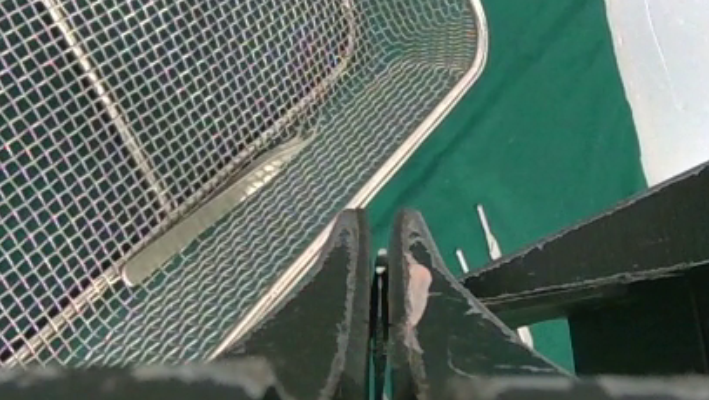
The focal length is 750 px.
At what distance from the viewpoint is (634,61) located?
710 millimetres

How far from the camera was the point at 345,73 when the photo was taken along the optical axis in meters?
0.391

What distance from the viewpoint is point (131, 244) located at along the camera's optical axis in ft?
0.969

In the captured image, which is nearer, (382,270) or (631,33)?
(382,270)

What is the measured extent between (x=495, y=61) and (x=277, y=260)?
0.946ft

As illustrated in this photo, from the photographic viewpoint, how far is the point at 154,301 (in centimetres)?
29.0

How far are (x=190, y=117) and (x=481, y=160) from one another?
0.238 meters

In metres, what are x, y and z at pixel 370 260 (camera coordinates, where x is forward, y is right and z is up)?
(0.116, 0.002, -0.009)

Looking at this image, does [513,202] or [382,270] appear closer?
[382,270]

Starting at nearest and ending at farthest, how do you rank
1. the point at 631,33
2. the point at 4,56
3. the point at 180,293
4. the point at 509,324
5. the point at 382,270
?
the point at 382,270, the point at 509,324, the point at 4,56, the point at 180,293, the point at 631,33

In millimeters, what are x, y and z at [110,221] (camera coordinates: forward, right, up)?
(288, -91, -8)

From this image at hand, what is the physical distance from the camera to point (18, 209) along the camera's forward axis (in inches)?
10.35

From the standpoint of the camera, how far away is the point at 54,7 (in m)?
0.269

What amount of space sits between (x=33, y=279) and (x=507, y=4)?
379 millimetres

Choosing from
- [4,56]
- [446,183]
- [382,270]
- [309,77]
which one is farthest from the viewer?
[446,183]

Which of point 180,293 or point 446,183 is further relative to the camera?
point 446,183

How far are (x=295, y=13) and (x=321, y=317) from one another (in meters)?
0.291

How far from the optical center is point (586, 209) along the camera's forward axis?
62.7cm

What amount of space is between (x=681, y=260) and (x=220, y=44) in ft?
0.775

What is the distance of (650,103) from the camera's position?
727mm

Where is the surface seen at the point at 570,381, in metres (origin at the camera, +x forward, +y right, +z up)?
(0.034, 0.010, -0.008)

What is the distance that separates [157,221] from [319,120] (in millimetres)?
101

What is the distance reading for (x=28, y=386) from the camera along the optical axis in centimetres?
3.5
